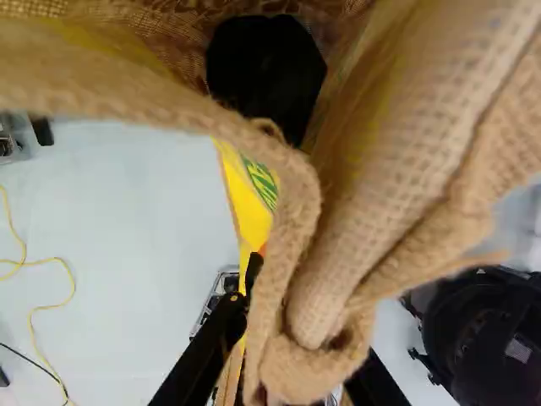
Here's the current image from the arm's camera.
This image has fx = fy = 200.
<question>How far back from the lens is pixel [123, 381]?</question>
<answer>In camera coordinates, pixel [123, 381] has a depth of 1.46 meters.</answer>
<question>How far back from the lens is pixel [97, 305]?</question>
<answer>In camera coordinates, pixel [97, 305] has a depth of 1.31 meters.</answer>
<question>How far back from the lens is pixel [213, 266]?</question>
<answer>In camera coordinates, pixel [213, 266] has a depth of 1.28 meters.</answer>
<question>How far back from the lens is pixel [385, 358]?</question>
<answer>In camera coordinates, pixel [385, 358] has a depth of 1.51 meters.</answer>
<question>How far back from the lens is pixel [101, 299]?</question>
<answer>In camera coordinates, pixel [101, 299] has a depth of 1.30 meters.</answer>
<question>How far back from the lens is pixel [110, 227]?</question>
<answer>In camera coordinates, pixel [110, 227] has a depth of 1.19 meters.</answer>
<question>Does pixel [184, 275] sit beyond the 0.6 meters mark from the camera? Write 1 for yes and 0 for no.</question>
<answer>1</answer>
<question>What's the 3D distance pixel [123, 381] to pixel [101, 299]?</question>
<answer>A string stretched from pixel [123, 381] to pixel [101, 299] would measure 0.71 meters.</answer>
